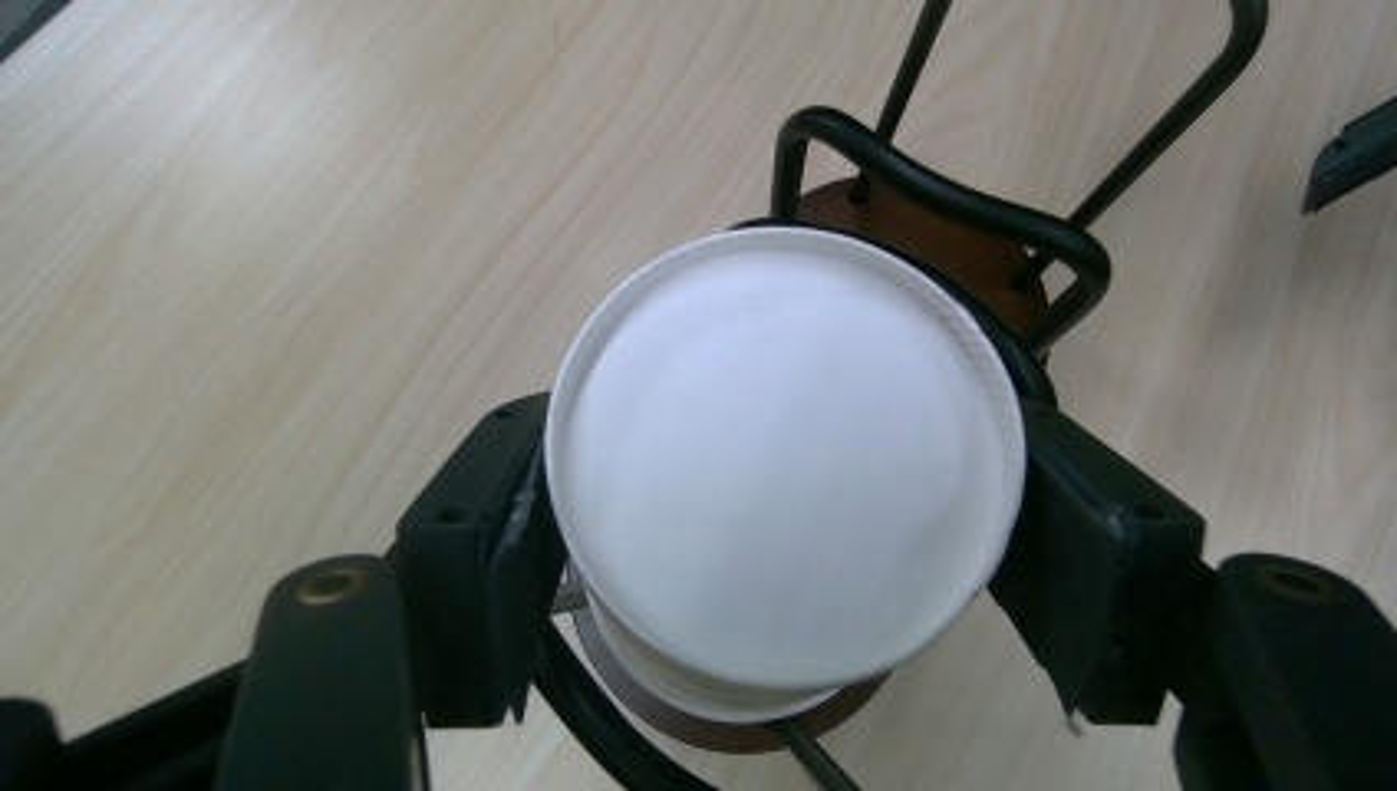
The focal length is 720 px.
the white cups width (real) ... 0.053 m.
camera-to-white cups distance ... 0.079 m.
